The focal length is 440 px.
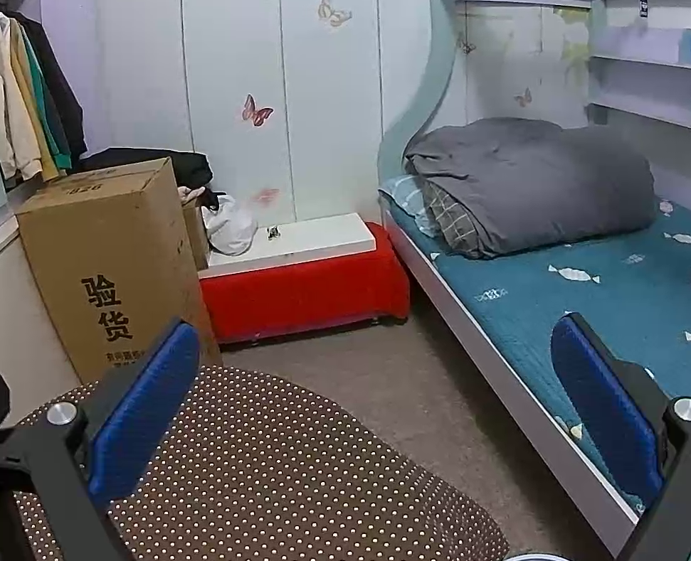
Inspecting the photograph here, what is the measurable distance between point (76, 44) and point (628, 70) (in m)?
2.42

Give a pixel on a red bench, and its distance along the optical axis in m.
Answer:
(302, 288), 1.650 m

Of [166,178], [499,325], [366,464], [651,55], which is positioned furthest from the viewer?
[651,55]

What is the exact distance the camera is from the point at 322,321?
5.707 ft

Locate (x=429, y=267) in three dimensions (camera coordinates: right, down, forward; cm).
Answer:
(27.9, -4.0, 145.3)

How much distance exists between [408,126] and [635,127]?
1119 mm

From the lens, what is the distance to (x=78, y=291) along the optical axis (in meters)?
1.12

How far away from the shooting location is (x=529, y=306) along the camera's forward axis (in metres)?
1.13

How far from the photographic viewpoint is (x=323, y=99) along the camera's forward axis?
1.68 meters

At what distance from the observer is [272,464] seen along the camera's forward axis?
459 mm

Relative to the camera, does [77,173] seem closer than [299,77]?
Yes

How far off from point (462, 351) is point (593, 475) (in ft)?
3.19

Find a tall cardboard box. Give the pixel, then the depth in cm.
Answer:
(117,256), 109.7 cm

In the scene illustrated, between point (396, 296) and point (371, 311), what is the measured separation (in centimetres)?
11.7

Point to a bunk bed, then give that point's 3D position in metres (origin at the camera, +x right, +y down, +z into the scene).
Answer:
(623, 298), at (0.779, 0.086, 1.072)

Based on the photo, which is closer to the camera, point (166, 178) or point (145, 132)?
point (166, 178)

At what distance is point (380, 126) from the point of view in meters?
1.77

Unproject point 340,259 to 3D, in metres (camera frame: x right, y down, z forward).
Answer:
(-0.019, -0.081, 1.657)

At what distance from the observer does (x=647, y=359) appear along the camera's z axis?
846mm

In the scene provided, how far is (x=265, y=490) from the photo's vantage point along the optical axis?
0.43 metres
